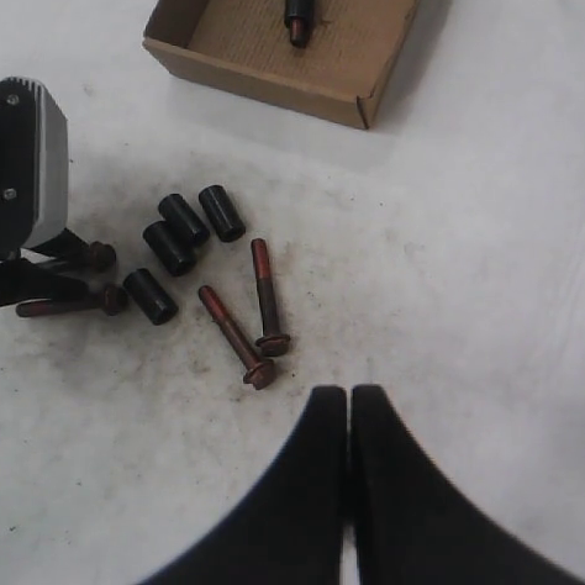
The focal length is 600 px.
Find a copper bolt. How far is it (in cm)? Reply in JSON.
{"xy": [261, 374], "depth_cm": 34.6}
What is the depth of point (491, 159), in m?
0.373
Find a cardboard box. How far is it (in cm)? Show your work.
Position in the image: (225, 41)
Endpoints: (158, 60), (395, 60)
Size in pixels = 395 - 158 = 237 px
True size ~ 15.8 cm
Depth = focal length * true size / size in pixels = 600 * 15.8 / 237 = 40.0 cm
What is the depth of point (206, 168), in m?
0.403
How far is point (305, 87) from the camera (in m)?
0.364
